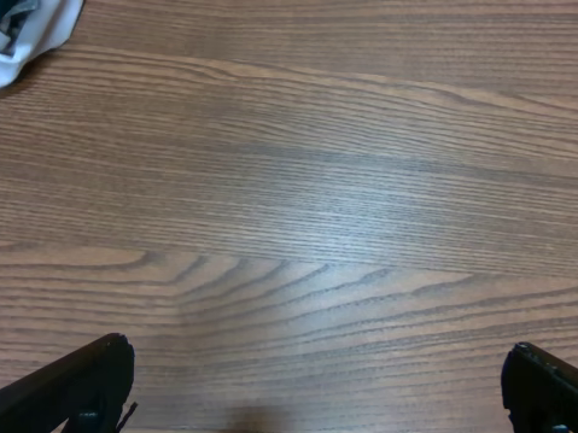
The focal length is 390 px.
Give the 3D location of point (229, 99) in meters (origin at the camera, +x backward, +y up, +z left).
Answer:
(-0.322, 0.095, 0.047)

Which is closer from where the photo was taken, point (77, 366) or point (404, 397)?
point (77, 366)

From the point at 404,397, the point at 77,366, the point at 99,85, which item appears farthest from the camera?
the point at 99,85

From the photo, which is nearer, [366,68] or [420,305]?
[420,305]

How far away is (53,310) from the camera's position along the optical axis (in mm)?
288

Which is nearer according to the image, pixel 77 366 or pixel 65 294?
pixel 77 366

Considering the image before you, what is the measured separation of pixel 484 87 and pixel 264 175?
209 millimetres

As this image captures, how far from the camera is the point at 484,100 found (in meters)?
0.331

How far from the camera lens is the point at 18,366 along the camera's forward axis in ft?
0.919

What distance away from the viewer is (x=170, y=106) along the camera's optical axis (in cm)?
31.9

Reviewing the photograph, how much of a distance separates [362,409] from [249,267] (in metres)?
0.133

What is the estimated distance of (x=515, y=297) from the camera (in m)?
0.299

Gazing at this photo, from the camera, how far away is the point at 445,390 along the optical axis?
28.4 cm

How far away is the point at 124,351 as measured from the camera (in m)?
0.096

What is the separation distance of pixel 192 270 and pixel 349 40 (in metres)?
0.233

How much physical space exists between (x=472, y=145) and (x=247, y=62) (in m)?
0.202

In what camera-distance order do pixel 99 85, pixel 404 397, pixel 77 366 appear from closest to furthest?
pixel 77 366, pixel 404 397, pixel 99 85

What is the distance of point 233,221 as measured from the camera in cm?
30.4

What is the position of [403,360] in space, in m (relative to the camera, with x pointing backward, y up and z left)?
(-0.288, -0.108, -0.086)

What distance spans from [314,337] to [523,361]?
21.6 cm

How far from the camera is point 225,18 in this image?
0.336 meters

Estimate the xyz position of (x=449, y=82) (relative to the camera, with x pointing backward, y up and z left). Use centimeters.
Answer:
(-33.3, 11.8, -14.1)

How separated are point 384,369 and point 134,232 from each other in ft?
0.695
